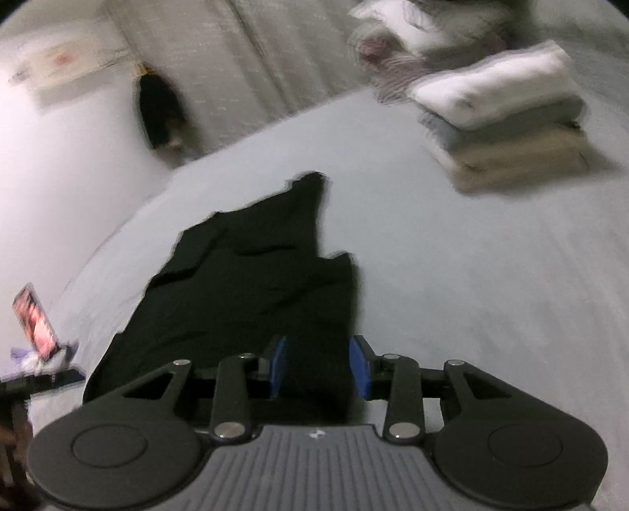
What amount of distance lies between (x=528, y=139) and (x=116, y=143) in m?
2.881

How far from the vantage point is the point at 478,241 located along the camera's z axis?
24.2 cm

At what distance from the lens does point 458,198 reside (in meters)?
0.304

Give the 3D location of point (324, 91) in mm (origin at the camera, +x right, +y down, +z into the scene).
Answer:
(82, -1420, 2286)

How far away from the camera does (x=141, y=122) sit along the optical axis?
2349 mm

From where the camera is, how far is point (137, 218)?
4.111 feet

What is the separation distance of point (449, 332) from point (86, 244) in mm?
2357

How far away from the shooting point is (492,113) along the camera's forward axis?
24.1cm

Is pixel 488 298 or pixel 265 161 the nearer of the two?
pixel 488 298

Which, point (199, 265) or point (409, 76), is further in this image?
point (409, 76)

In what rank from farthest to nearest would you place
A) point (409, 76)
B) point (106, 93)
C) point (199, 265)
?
point (106, 93) → point (409, 76) → point (199, 265)

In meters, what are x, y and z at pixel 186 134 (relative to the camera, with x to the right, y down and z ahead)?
(-1.313, -1.262, 2.690)

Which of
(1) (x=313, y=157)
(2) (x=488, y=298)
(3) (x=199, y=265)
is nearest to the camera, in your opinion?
(2) (x=488, y=298)

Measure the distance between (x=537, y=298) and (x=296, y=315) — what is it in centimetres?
20.3

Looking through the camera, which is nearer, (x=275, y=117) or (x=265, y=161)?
(x=265, y=161)

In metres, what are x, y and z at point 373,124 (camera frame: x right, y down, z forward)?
(0.147, -0.331, 0.685)

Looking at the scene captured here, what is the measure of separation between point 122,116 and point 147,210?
5.834 ft

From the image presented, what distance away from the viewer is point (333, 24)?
1886 mm

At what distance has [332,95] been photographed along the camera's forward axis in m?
2.301

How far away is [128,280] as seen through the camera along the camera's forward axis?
605mm

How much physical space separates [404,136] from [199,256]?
438mm

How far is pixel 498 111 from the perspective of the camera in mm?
237

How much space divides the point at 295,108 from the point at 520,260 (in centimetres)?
260.8
